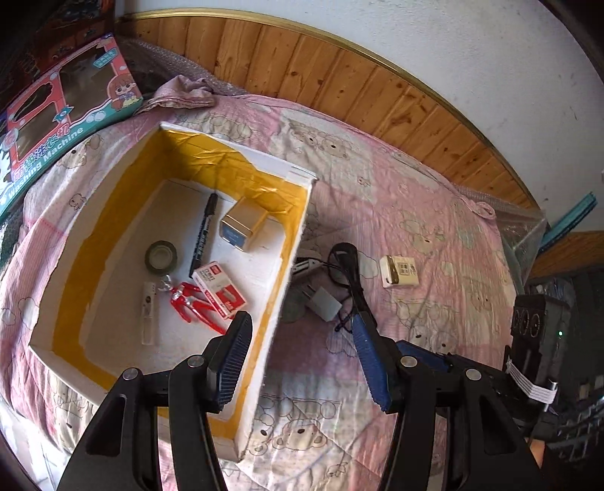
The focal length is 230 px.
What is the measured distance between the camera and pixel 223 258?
31.0 centimetres

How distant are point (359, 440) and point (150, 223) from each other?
0.45m

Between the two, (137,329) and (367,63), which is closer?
(137,329)

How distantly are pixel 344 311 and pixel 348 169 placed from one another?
0.31 metres

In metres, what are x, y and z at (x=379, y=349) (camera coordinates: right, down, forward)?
(0.032, 0.038, 0.086)

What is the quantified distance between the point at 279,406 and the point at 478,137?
789mm

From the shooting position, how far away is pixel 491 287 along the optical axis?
534 millimetres

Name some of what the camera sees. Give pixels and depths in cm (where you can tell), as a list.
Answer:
- pink quilt [433, 211]: 54.7 cm
- white box [290, 241]

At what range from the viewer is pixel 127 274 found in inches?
9.81

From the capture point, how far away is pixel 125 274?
0.811 ft

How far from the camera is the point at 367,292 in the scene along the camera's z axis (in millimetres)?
369

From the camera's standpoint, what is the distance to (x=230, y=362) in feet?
0.27

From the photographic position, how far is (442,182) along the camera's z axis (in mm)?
629

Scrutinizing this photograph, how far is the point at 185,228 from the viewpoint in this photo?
30.5 cm

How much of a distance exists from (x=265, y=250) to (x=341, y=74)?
44.7 cm

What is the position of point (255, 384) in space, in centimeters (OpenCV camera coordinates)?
(-3.7, 10.3, 16.4)

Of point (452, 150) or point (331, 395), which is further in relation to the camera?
point (452, 150)

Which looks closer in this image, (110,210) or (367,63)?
(110,210)
